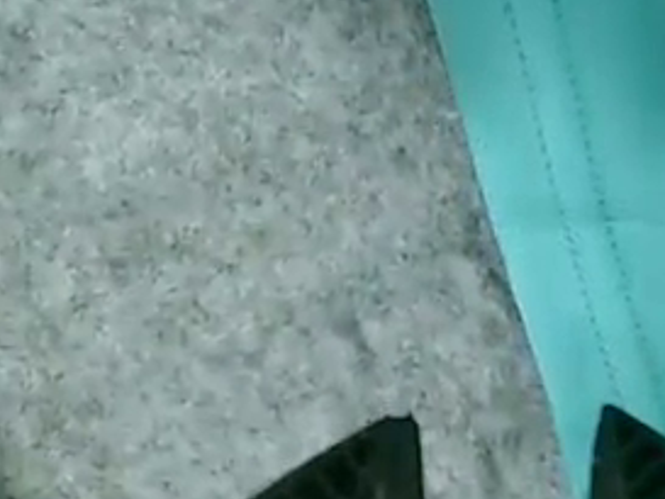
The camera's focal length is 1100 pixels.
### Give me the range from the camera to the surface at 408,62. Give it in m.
Approximately 0.168 m.

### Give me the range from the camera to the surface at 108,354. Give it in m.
Roughly 0.192 m.

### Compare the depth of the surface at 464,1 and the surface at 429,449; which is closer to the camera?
That would be the surface at 464,1.

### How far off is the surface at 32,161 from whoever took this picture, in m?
Its depth is about 0.181 m.

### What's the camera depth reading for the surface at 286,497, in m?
Approximately 0.113 m.

